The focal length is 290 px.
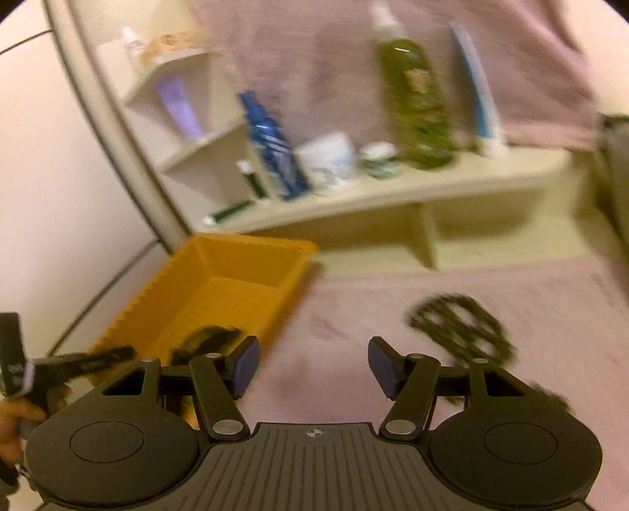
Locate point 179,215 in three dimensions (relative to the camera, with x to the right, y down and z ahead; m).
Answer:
(-0.282, -0.110, 0.574)

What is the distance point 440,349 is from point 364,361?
0.219ft

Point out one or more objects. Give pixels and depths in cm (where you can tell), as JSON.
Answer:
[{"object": "dark bead bracelet", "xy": [460, 329]}, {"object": "green bottle", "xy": [416, 107], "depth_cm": 23.2}, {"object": "pink towel", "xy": [354, 314], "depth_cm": 30.0}]

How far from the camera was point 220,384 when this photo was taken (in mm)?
73

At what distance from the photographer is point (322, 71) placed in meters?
0.281

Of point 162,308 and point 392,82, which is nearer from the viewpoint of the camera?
point 392,82

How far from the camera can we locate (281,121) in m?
0.342

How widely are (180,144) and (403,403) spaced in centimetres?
46.2

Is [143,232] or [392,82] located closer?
[392,82]

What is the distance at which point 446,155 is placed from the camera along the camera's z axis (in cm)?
25.2

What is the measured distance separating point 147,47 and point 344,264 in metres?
0.417

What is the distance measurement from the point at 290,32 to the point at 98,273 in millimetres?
542

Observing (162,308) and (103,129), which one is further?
(103,129)

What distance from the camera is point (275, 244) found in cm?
35.9

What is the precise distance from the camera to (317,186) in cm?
32.7

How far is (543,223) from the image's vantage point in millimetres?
273

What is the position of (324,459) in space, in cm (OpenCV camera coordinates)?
(0.2, 3.6, 4.7)

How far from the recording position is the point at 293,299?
1.111 ft
